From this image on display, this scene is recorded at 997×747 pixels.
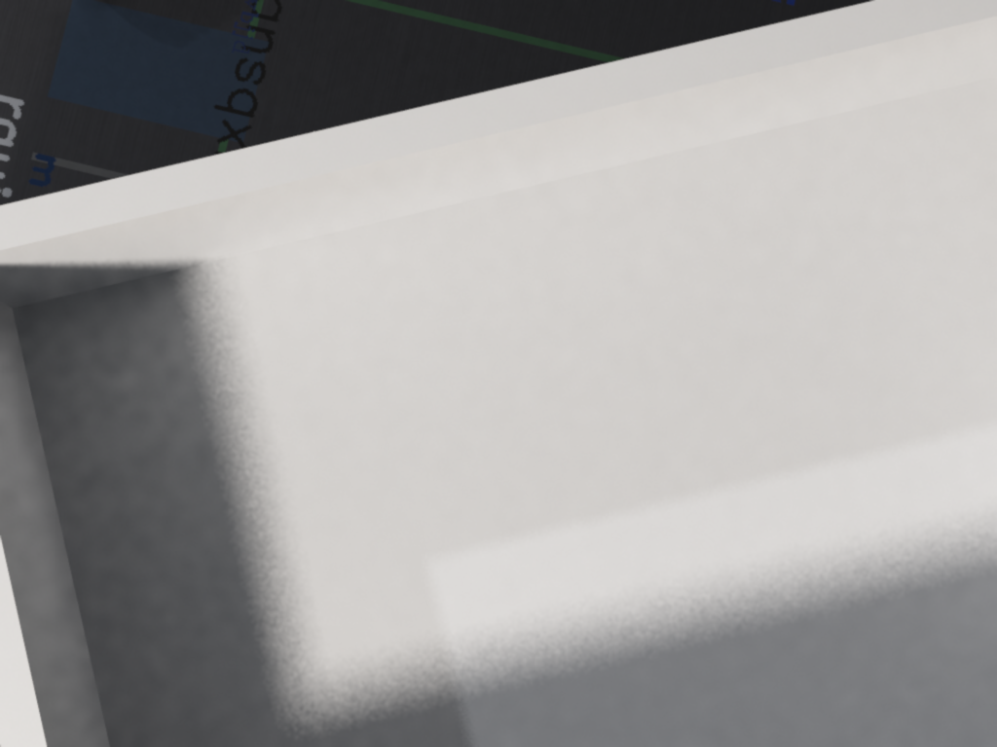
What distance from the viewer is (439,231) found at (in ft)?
1.682

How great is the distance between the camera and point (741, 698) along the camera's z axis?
50.4 centimetres

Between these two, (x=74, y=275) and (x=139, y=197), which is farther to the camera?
(x=74, y=275)

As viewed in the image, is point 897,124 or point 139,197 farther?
point 897,124

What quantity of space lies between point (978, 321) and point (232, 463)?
15.3 centimetres

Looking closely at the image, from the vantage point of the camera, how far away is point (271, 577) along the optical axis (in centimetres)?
50.6

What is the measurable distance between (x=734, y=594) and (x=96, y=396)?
134mm

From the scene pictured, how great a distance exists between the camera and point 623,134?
0.479 meters

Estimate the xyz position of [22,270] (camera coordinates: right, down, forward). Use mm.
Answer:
(-88, -19, 471)

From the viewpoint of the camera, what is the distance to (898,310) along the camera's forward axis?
51.1 centimetres

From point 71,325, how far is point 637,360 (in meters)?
0.114

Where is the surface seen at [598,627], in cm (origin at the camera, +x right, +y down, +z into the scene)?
(2.0, 5.1, 50.5)

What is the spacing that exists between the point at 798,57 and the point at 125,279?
14.7cm

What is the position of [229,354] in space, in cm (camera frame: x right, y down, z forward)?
(-5.4, -0.4, 51.0)

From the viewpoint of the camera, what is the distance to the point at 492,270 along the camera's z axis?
0.512m

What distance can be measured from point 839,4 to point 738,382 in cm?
8.1

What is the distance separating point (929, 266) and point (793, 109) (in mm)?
45

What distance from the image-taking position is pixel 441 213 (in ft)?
1.683

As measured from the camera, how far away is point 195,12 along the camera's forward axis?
520 mm

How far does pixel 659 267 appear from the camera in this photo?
512 millimetres
